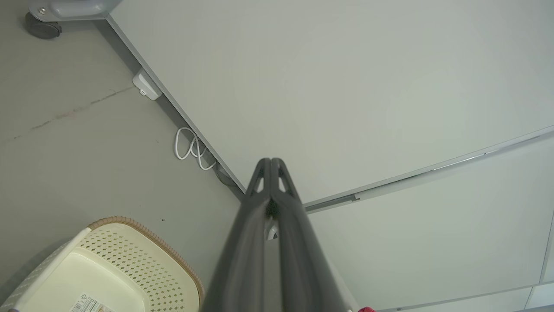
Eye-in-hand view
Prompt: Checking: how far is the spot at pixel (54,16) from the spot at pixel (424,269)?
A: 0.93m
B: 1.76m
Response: B

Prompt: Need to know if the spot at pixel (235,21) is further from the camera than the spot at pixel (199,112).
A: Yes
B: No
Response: B

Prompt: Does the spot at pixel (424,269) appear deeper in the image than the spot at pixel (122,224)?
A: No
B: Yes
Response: B

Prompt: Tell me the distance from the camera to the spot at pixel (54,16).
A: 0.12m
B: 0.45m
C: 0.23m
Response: B

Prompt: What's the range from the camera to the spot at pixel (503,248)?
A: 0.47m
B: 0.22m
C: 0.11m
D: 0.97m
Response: D

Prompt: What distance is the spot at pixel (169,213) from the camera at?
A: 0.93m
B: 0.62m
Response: B

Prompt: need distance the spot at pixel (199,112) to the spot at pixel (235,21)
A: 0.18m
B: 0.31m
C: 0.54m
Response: B

